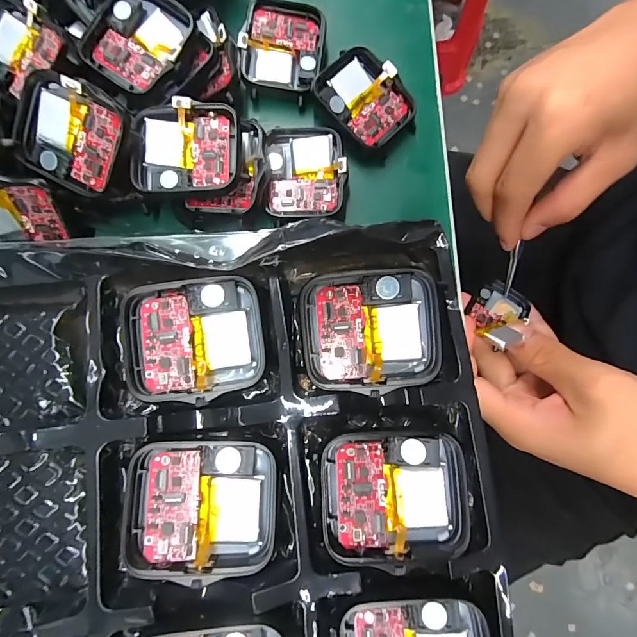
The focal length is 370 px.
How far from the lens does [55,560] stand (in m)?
0.109

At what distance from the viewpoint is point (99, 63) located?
15.6cm

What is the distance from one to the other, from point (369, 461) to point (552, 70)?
0.205 m

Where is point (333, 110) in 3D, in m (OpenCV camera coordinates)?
(0.007, -0.093, 0.167)

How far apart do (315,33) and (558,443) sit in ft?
0.794

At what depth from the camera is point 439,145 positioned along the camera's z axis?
0.590 ft

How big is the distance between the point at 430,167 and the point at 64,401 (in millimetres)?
177

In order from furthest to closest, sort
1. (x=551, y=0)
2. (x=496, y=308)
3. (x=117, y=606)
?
(x=551, y=0) > (x=496, y=308) > (x=117, y=606)

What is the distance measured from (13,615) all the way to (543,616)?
1.010 meters

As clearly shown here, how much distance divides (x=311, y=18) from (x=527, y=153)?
0.125 m

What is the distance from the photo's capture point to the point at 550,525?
1.090 ft

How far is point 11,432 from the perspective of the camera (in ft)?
0.374

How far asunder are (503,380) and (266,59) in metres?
0.222

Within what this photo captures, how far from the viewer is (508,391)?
22.4cm

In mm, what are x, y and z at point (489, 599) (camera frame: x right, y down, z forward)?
(49, 81, 107)

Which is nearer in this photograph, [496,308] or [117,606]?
[117,606]

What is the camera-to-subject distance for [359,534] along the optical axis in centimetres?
11.0

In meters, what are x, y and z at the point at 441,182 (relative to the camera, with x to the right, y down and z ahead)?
(0.059, -0.065, 0.178)

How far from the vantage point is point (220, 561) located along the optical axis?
0.108 m

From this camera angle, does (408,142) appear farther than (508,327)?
No

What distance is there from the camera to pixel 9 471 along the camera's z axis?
112 millimetres

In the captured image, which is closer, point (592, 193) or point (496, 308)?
point (592, 193)

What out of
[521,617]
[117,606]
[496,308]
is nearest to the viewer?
[117,606]
